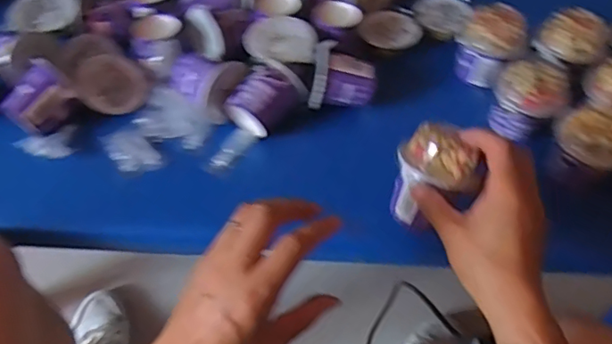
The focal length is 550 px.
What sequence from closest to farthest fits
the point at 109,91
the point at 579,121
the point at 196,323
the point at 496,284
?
the point at 196,323 → the point at 496,284 → the point at 579,121 → the point at 109,91

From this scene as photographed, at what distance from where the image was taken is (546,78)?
0.538 meters

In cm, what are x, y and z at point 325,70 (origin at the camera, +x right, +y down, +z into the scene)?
(1.9, -10.3, 56.1)

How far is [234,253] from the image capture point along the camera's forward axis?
13.96 inches

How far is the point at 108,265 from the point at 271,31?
67.2 centimetres

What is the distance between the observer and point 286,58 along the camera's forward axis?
57.5cm

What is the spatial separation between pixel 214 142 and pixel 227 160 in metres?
0.029

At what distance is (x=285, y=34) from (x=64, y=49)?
0.236m

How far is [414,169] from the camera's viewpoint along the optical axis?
458mm

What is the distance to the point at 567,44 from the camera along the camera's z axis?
1.896ft

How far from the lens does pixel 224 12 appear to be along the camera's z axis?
62.3 centimetres

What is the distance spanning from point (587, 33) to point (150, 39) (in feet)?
1.499

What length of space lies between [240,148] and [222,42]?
124 millimetres

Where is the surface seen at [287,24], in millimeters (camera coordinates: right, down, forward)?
(-20, -161, 600)

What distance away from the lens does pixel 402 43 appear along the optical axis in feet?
2.132

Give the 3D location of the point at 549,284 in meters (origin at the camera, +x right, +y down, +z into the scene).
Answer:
(0.407, 0.188, 0.935)

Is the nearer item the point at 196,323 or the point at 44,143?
the point at 196,323

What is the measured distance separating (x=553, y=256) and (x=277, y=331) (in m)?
0.428

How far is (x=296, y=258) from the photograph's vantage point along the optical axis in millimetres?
351

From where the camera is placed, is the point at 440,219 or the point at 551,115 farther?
the point at 551,115

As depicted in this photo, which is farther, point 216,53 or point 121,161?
point 216,53

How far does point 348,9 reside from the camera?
0.624 m

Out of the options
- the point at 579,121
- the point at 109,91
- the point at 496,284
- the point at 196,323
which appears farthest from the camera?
the point at 109,91
